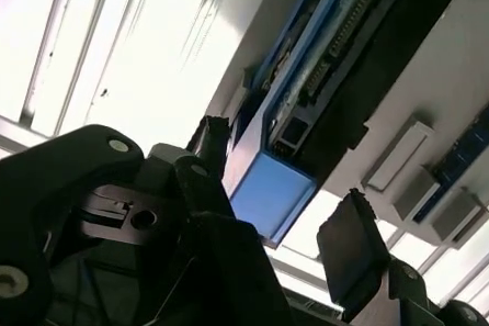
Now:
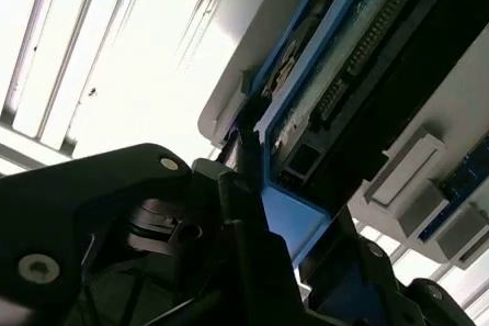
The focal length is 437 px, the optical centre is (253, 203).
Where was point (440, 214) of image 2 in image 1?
[432, 197]
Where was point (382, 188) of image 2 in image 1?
[376, 174]
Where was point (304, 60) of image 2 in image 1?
[296, 51]
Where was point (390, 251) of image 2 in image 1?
[388, 236]
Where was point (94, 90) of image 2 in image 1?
[106, 91]
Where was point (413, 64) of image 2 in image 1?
[386, 49]
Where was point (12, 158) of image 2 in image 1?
hidden
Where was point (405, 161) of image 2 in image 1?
[397, 149]
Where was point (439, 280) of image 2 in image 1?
[435, 262]
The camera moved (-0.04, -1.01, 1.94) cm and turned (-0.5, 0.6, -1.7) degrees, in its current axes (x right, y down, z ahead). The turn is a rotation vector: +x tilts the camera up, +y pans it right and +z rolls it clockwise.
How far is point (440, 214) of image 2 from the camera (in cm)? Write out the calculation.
Match in image 1: (432, 197)
Lens distortion: small
With the camera's turn undone = (432, 197) rotated by (0.5, -0.6, 1.7) degrees = (427, 198)
Parallax in y = 198 - 214 = -16 px
Pixels from centre = 198 - 203 = -5 px
Depth = (focal length * move down - pixels from centre * move ahead) / parallax = (437 * (-1.01) - (-5) * 1.94) / (-16) = (-441.37 - (-9.7)) / (-16) = -431.67 / (-16) = 27.0 cm
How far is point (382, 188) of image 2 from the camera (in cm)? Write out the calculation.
Match in image 1: (376, 174)
Lens distortion: small
With the camera's turn undone = (376, 174) rotated by (0.5, -0.6, 1.7) degrees = (372, 174)
Parallax in y = 174 - 188 = -14 px
Pixels from centre = 174 - 203 = -29 px
Depth = (focal length * move down - pixels from centre * move ahead) / parallax = (437 * (-1.01) - (-29) * 1.94) / (-14) = (-441.37 - (-56.26)) / (-14) = -385.11 / (-14) = 27.5 cm
